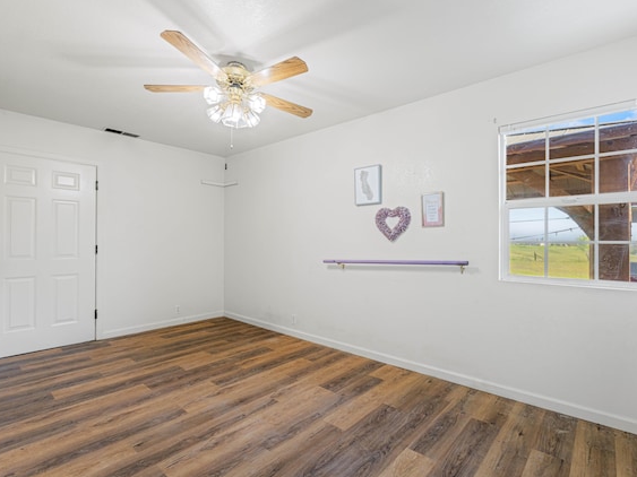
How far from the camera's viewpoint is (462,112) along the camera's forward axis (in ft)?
9.72

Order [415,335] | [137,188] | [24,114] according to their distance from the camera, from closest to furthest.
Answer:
[415,335], [24,114], [137,188]

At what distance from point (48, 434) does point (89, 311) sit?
234 centimetres

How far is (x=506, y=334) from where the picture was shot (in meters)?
2.71

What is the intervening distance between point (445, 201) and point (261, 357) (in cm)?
250

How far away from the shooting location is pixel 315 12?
81.4 inches

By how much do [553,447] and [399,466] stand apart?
3.33 ft

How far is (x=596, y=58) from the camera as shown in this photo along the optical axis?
2312 millimetres

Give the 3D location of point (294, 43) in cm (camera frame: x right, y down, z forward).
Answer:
(-16, -137, 238)

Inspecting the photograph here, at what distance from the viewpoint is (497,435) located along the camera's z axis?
7.18 ft

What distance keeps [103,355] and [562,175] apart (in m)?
4.77

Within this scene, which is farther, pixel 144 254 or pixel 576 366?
pixel 144 254

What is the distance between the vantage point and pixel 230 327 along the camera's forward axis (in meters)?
4.96

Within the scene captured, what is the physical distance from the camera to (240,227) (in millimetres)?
5348

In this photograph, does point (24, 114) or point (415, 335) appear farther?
point (24, 114)

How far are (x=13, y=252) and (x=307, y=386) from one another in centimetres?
353

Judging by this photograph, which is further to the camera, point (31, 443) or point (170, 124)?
point (170, 124)

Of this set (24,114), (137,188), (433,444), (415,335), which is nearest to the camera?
(433,444)

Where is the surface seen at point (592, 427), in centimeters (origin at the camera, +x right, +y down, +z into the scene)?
(189, 131, 224)

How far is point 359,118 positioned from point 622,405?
3337 mm

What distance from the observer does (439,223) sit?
10.2 ft

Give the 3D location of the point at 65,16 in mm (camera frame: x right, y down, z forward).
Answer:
(-1557, -1370, 2161)

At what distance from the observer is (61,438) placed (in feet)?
7.38
